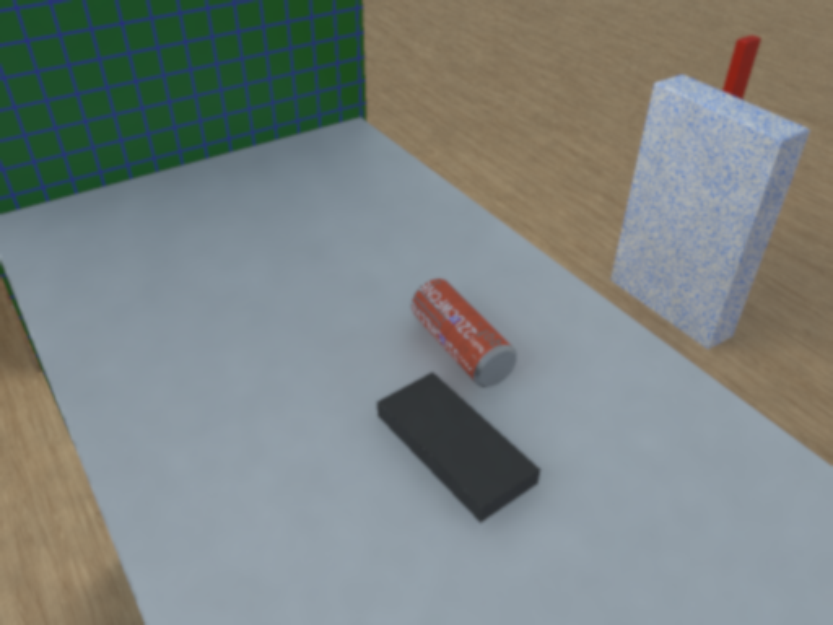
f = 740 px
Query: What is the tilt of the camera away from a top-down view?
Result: 50 deg
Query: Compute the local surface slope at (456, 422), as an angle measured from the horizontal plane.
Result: 0 deg
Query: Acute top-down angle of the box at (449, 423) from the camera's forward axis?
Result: 38 deg
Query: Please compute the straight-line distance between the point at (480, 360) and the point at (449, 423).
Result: 7 cm
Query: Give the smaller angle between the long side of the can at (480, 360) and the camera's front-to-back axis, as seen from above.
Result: 31 deg
